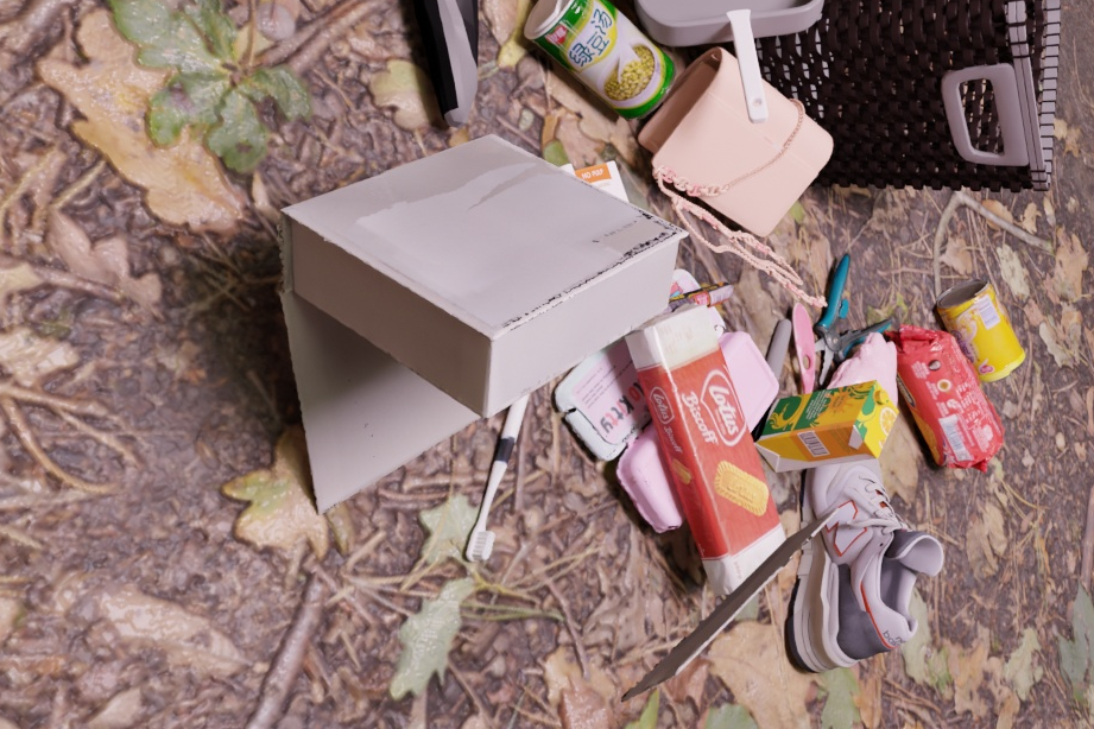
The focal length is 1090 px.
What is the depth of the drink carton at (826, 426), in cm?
97.3
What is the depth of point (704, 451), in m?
0.848
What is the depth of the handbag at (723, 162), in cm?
94.2
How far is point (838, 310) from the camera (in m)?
1.105
